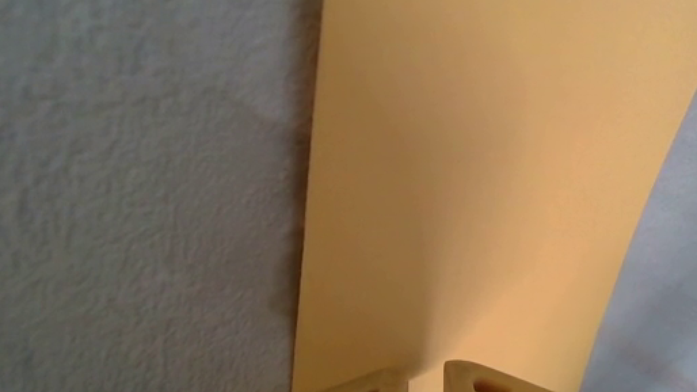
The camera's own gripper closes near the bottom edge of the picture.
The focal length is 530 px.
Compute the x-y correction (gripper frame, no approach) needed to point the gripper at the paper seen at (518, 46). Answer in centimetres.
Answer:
1.4 cm right, 5.8 cm up
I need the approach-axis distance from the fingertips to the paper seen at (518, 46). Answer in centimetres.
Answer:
roughly 0.7 cm
